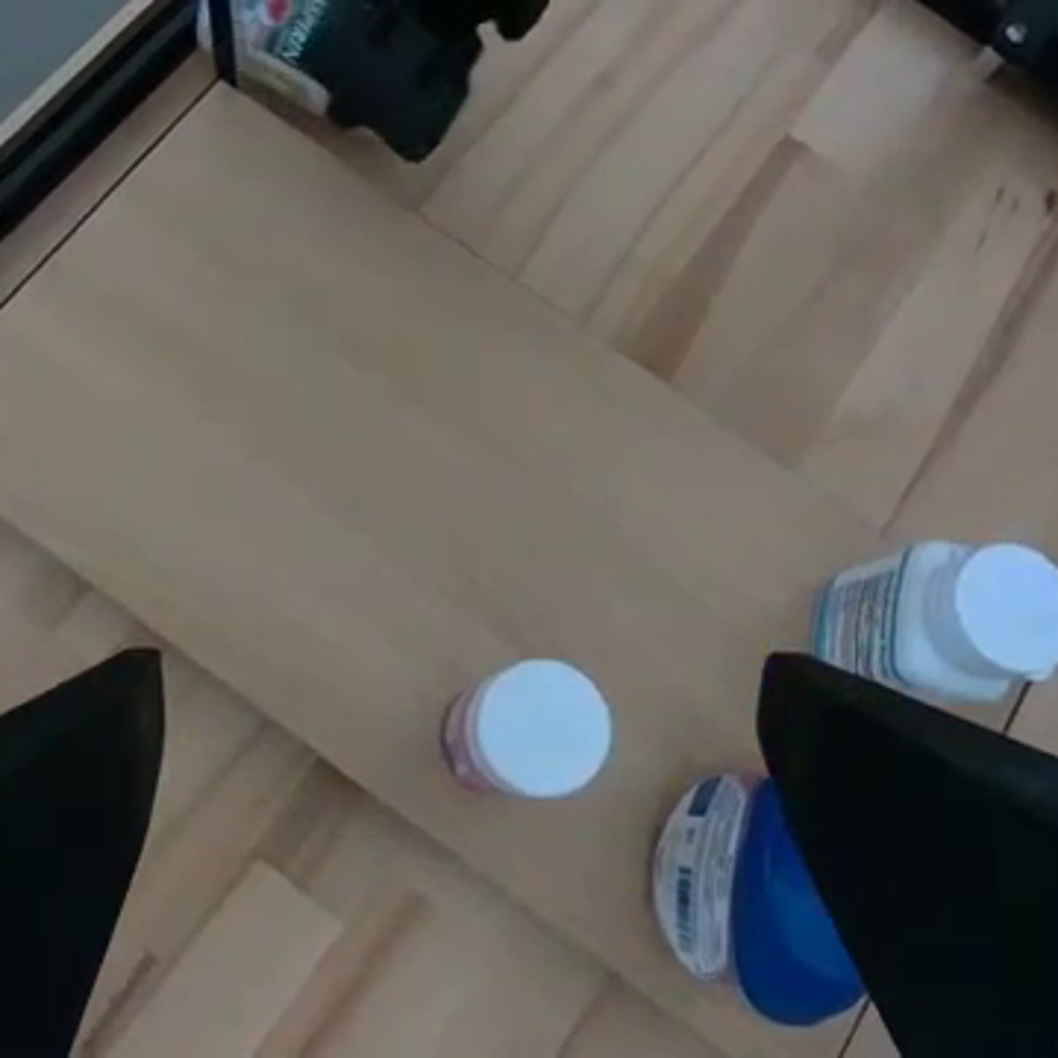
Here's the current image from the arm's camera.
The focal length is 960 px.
the pinkish bottle at pixel <533, 730>_width: 1.5 in
